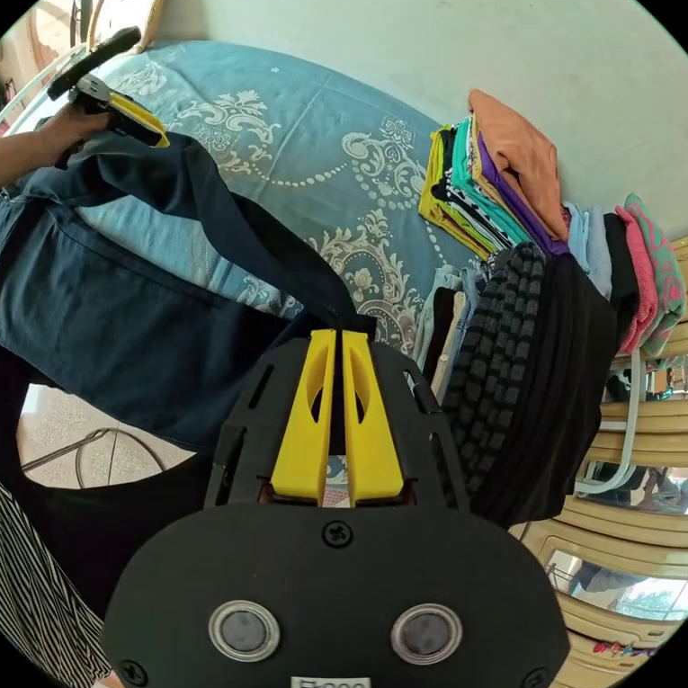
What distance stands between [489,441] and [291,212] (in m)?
0.450

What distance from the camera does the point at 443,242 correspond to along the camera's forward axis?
0.505m

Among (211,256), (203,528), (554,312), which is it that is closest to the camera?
(203,528)

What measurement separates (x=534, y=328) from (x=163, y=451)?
1.056 meters

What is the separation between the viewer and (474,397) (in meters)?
0.282

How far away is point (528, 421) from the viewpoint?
0.764ft

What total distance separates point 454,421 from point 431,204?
0.448 m

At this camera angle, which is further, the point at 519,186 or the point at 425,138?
the point at 425,138

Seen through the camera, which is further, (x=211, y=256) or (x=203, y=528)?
(x=211, y=256)

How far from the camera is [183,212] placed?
32.9 cm

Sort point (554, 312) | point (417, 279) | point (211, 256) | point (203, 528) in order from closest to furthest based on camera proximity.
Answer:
point (203, 528)
point (554, 312)
point (211, 256)
point (417, 279)

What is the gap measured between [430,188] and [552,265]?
36.1 centimetres

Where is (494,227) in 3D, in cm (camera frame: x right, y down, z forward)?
(33.9, -25.8, 47.4)

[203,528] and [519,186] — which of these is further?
[519,186]

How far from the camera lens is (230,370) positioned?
0.335 metres

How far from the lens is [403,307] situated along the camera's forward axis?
17.52 inches

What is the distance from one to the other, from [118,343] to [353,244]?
1.369ft

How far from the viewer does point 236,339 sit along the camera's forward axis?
0.341m

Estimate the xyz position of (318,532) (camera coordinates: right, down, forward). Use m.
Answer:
(-0.005, 0.040, 0.045)

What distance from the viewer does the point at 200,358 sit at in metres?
0.321

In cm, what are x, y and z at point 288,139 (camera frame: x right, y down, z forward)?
(-11.3, -42.1, 41.2)

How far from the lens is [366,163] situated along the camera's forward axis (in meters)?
0.464

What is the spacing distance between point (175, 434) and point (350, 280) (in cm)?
36.7
